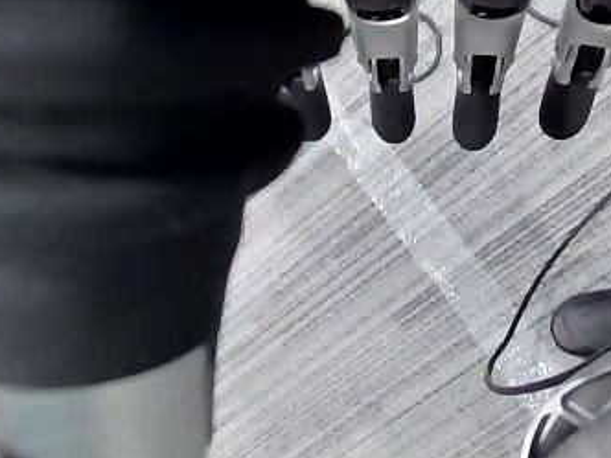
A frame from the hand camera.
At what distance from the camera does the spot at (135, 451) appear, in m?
0.070 m

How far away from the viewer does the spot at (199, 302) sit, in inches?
2.7 in

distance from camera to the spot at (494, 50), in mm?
150 mm

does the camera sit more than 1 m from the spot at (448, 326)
No

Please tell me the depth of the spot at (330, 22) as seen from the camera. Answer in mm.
63 mm

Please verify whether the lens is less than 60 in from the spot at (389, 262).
Yes

